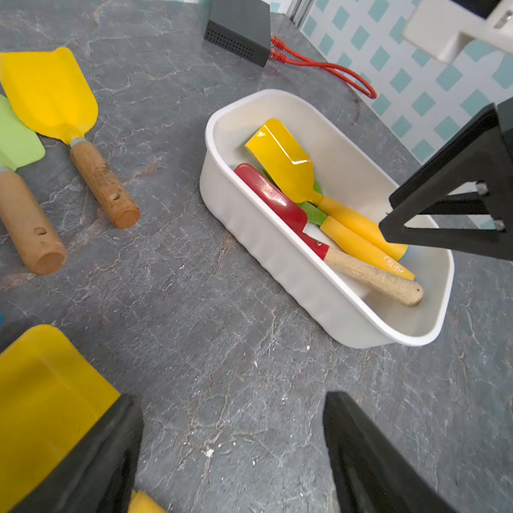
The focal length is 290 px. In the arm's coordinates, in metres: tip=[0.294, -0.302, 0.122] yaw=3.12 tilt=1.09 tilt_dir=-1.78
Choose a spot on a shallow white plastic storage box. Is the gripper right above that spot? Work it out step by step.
Shallow white plastic storage box: at (360, 317)
Spot straight below the gripper: (167, 430)
Error right in the picture ≈ 0.128 m
Error up in the picture ≈ 0.069 m
Picture right, in the arm's axes = (cos(yaw), sin(yaw)) = (cos(3.12), sin(3.12)) = (-1.000, 0.022)
Picture up, in the arm's axes = (-sin(yaw), cos(yaw)) = (-0.022, -1.000)
Move = error right * picture right + error up * picture up = 0.128 * (-1.000, 0.022) + 0.069 * (-0.022, -1.000) = (-0.130, -0.066) m
Goal = tip + move = (0.294, -0.302) + (-0.130, -0.066) = (0.164, -0.368) m
Length of the move = sqrt((-0.130)^2 + (-0.066)^2) = 0.146 m
Lined up (within 0.02 m)? 0.146 >= 0.02, so no
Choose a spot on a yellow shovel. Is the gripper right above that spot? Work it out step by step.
Yellow shovel: at (43, 82)
Spot straight below the gripper: (167, 430)
Error right in the picture ≈ -0.143 m
Error up in the picture ≈ 0.241 m
Picture right, in the arm's axes = (cos(yaw), sin(yaw)) = (cos(3.12), sin(3.12)) = (-1.000, 0.022)
Picture up, in the arm's axes = (-sin(yaw), cos(yaw)) = (-0.022, -1.000)
Move = error right * picture right + error up * picture up = -0.143 * (-1.000, 0.022) + 0.241 * (-0.022, -1.000) = (0.138, -0.244) m
Goal = tip + move = (0.294, -0.302) + (0.138, -0.244) = (0.432, -0.546) m
Length of the move = sqrt(0.138^2 + (-0.244)^2) = 0.280 m
Lined up (within 0.02 m)? 0.280 >= 0.02, so no
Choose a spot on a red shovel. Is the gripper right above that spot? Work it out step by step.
Red shovel: at (405, 291)
Spot straight below the gripper: (167, 430)
Error right in the picture ≈ 0.198 m
Error up in the picture ≈ 0.104 m
Picture right, in the arm's axes = (cos(yaw), sin(yaw)) = (cos(3.12), sin(3.12)) = (-1.000, 0.022)
Picture up, in the arm's axes = (-sin(yaw), cos(yaw)) = (-0.022, -1.000)
Move = error right * picture right + error up * picture up = 0.198 * (-1.000, 0.022) + 0.104 * (-0.022, -1.000) = (-0.200, -0.100) m
Goal = tip + move = (0.294, -0.302) + (-0.200, -0.100) = (0.094, -0.402) m
Length of the move = sqrt((-0.200)^2 + (-0.100)^2) = 0.224 m
Lined up (within 0.02 m)? 0.224 >= 0.02, so no
